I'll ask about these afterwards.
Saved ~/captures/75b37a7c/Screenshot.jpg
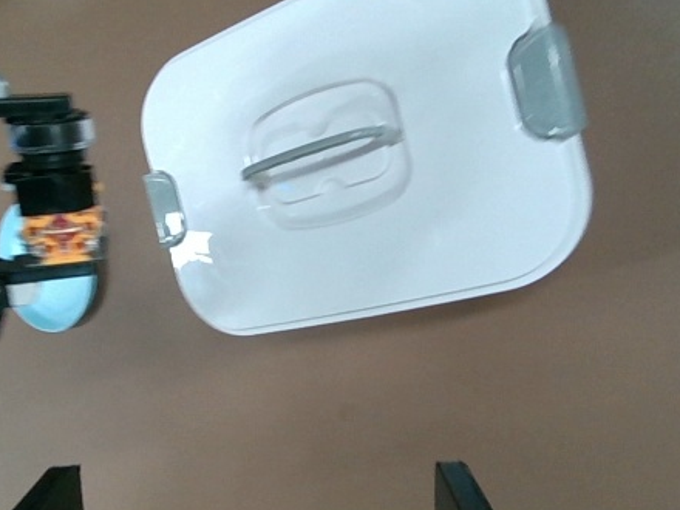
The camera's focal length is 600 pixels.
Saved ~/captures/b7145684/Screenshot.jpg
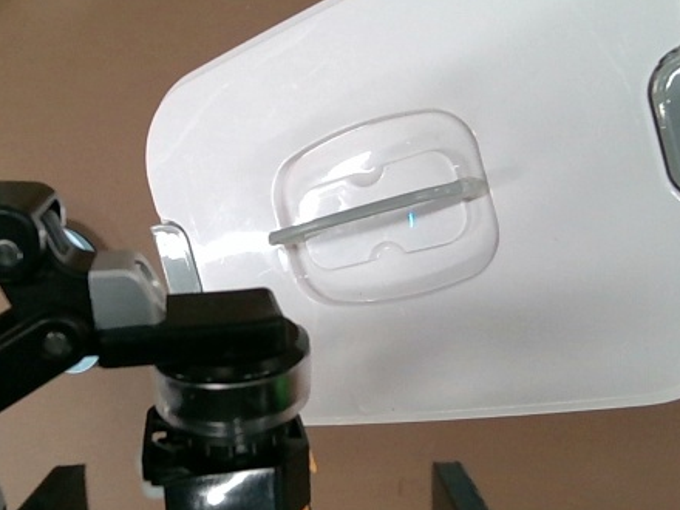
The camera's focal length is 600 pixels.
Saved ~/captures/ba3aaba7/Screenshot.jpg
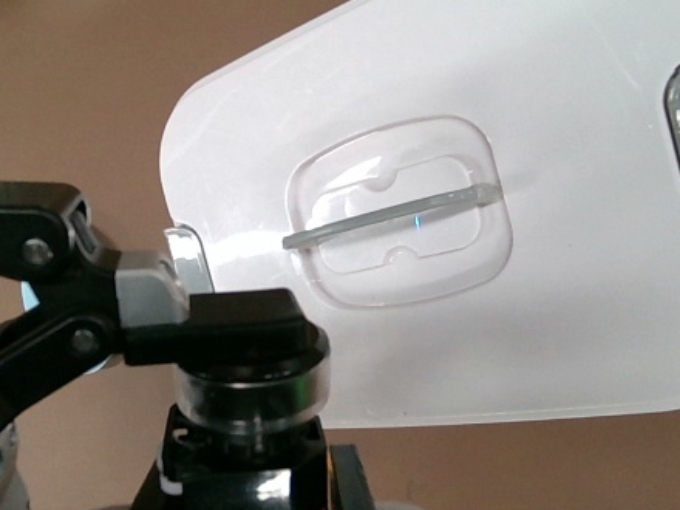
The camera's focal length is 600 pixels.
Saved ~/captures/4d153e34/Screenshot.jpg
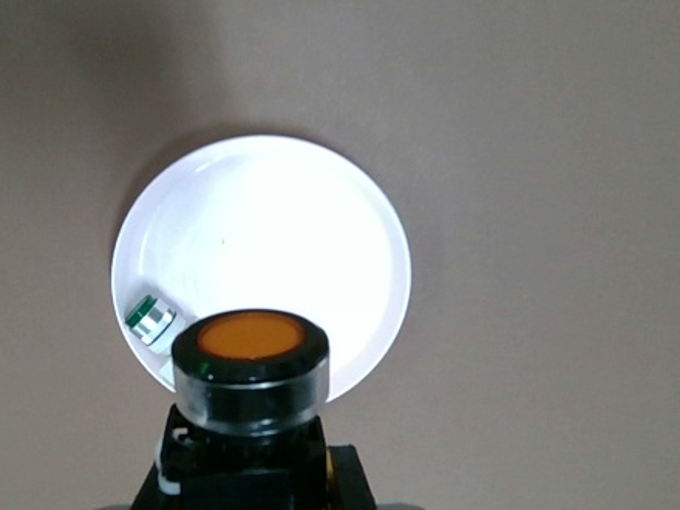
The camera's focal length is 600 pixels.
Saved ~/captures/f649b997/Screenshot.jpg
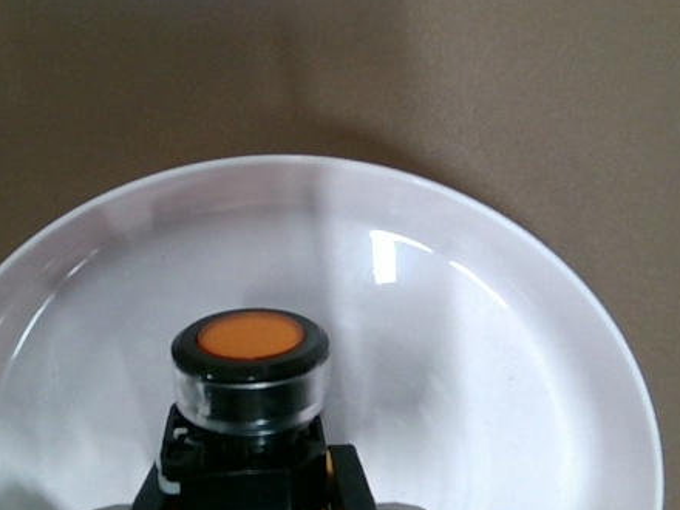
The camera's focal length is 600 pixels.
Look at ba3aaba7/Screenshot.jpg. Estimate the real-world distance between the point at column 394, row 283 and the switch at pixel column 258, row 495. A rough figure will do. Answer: 22cm or so.
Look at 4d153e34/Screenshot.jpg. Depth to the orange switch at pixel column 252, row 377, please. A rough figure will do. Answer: Approximately 12cm.
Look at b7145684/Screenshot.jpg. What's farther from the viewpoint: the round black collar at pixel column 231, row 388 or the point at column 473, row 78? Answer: The point at column 473, row 78 is the more distant one.
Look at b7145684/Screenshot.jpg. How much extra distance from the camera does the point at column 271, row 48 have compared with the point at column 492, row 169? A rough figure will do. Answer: It's 5cm deeper.
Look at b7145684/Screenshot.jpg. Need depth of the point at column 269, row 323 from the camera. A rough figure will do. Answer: Looks like 13cm.
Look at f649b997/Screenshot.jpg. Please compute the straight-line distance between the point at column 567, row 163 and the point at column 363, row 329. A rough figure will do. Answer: Close to 6cm.
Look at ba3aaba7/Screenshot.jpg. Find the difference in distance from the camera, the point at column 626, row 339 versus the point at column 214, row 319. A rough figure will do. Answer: That's about 16cm.
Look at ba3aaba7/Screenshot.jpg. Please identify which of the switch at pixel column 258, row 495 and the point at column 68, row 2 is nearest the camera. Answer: It looks like the switch at pixel column 258, row 495 is nearer.
